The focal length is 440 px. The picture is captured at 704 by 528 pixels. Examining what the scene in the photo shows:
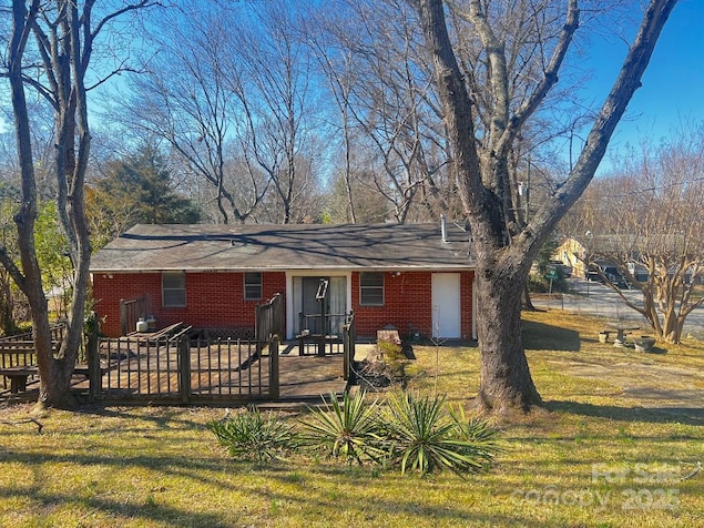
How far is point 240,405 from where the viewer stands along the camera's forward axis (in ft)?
24.5

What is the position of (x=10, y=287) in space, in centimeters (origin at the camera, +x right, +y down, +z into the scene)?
(-1151, 80, 1496)

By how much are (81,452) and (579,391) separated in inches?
327

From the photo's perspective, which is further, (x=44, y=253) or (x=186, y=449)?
(x=44, y=253)

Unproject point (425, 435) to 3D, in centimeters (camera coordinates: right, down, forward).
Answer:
(82, 191, 496)

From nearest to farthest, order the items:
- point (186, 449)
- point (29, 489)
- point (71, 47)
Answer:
point (29, 489)
point (186, 449)
point (71, 47)

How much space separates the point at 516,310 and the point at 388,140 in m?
20.7

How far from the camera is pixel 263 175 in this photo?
36.9 m

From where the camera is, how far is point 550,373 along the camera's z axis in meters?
10.2

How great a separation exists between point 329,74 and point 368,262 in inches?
632

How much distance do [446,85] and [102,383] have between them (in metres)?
7.88

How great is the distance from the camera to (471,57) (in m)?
17.7

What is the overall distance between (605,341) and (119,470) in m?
15.8

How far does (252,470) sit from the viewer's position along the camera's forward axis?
188 inches

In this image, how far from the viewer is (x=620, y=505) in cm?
400

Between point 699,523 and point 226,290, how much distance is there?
1302cm

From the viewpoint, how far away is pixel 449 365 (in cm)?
1087

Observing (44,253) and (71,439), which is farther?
(44,253)

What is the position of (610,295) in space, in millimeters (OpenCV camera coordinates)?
(19045, 2325, 32775)

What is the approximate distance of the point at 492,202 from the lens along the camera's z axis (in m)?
6.82

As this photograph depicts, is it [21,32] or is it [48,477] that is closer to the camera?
[48,477]

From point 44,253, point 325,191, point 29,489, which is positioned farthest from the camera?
point 325,191

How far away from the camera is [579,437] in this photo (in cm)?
576
